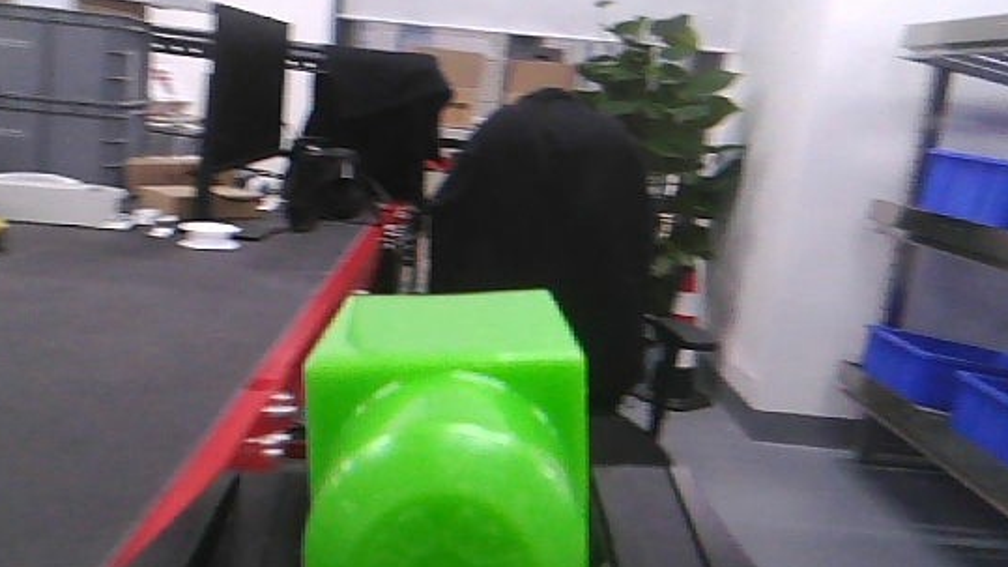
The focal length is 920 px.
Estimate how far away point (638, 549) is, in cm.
9.1
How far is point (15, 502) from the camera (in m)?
0.759
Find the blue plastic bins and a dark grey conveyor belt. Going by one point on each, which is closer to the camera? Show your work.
Blue plastic bins: pixel (980, 197), depth ≈ 235.6 cm
Dark grey conveyor belt: pixel (30, 367), depth ≈ 106.3 cm
Depths: 106.3 < 235.6
Closer to the camera: dark grey conveyor belt
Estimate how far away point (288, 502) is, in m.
0.103
